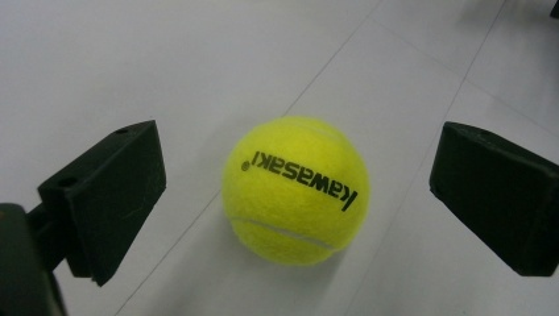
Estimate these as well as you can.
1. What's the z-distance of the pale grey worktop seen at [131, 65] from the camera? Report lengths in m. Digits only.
0.179
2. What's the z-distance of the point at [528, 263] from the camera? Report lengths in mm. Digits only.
62
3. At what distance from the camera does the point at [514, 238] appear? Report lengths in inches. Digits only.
2.5
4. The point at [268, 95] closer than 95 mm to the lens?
No
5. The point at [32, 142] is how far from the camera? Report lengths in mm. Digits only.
150
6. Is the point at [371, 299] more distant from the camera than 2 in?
Yes
